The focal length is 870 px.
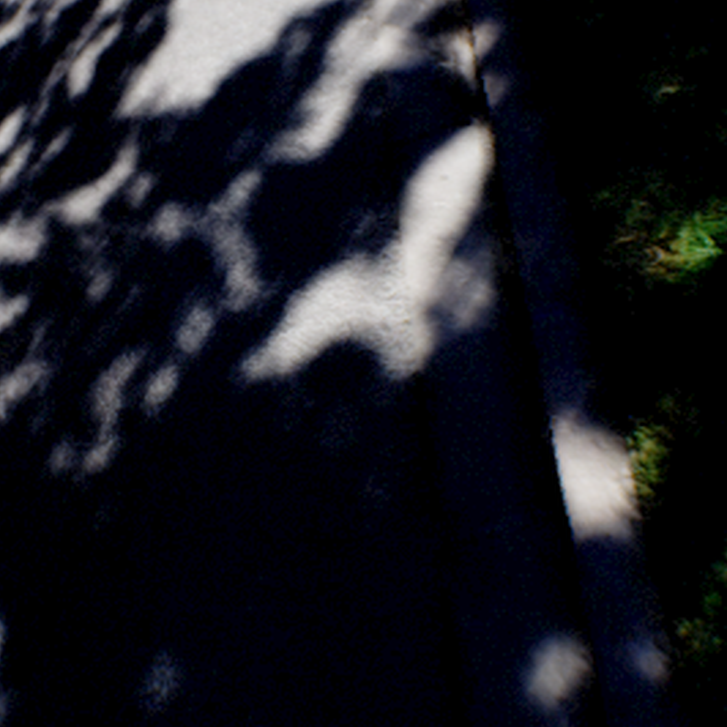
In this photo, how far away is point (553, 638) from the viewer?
237cm

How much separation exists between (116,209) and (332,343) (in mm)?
1264

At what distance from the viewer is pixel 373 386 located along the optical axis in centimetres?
279

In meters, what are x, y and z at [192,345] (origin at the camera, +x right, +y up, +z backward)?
(-0.62, 0.07, -3.11)

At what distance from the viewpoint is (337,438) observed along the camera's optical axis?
2768mm

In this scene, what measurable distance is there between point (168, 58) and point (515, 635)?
275 cm

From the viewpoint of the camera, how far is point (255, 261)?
3139 mm

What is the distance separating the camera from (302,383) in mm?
2883

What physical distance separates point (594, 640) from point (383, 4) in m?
2.35

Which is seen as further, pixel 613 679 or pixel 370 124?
pixel 370 124

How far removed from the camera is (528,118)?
2.78m

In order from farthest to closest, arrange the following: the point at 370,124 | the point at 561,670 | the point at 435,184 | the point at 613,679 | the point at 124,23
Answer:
the point at 124,23 > the point at 370,124 > the point at 435,184 > the point at 561,670 > the point at 613,679

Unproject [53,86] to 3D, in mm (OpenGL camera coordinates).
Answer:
(-1550, 1398, -4054)

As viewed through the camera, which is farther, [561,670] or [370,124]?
[370,124]

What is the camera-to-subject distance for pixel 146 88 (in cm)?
375

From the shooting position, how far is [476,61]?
10.1 feet

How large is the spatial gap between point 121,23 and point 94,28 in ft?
0.62

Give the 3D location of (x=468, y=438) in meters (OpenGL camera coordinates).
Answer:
(0.27, -0.19, -2.62)

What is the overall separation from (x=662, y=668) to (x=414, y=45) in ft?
7.04

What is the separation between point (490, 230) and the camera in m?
2.83

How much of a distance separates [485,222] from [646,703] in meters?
1.36

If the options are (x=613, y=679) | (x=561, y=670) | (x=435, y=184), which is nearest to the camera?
(x=613, y=679)
